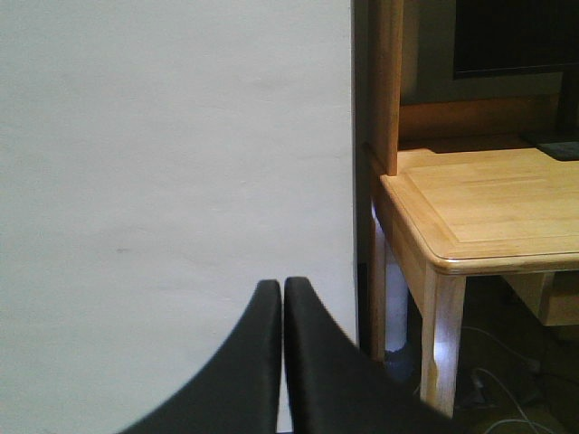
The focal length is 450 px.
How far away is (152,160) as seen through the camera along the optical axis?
805 millimetres

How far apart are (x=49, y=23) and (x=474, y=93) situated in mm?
849

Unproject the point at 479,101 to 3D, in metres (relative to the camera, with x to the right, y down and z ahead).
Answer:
(0.431, -0.207, 0.981)

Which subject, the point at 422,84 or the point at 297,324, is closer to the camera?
the point at 297,324

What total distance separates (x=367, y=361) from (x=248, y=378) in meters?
0.02

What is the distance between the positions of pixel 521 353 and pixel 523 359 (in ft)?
0.07

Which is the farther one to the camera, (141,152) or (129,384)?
(129,384)

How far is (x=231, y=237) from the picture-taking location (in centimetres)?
86.2

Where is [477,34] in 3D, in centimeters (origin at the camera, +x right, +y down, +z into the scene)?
(34.5, -28.6, 79.7)

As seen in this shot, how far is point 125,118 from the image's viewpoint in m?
0.78

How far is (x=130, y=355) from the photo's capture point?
0.98 m

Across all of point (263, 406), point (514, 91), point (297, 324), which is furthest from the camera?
point (514, 91)

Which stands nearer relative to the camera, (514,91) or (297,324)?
(297,324)

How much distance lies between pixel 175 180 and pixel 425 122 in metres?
0.56

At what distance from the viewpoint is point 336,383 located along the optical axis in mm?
71

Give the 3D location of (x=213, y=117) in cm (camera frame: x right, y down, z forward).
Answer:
(-11.6, -13.8, 77.3)

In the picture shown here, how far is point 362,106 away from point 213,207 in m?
0.37

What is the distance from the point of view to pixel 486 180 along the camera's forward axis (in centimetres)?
75.6

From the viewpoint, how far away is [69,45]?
73.2 centimetres

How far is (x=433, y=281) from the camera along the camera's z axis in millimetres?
573

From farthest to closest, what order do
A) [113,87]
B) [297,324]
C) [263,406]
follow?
[113,87], [297,324], [263,406]

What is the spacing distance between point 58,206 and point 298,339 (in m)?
0.86

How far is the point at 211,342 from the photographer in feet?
3.16
